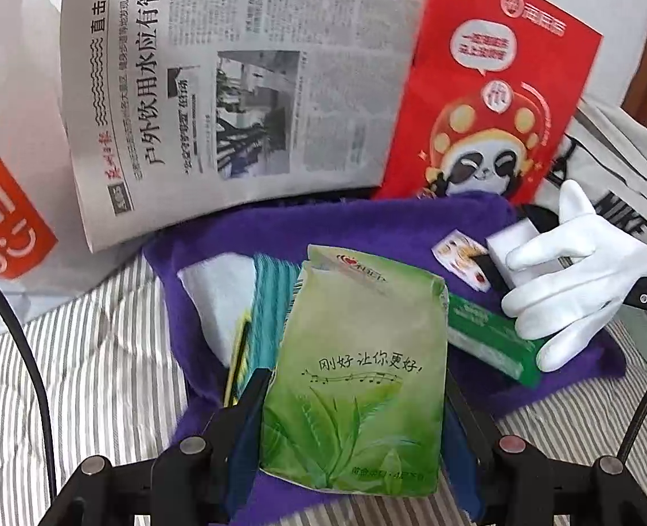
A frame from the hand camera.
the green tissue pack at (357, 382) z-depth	9.5 centimetres
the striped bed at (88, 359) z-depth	21.4 centimetres
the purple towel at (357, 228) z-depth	32.0 centimetres
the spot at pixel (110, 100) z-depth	18.7 centimetres
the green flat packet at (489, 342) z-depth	23.2 centimetres
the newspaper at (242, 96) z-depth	23.6 centimetres
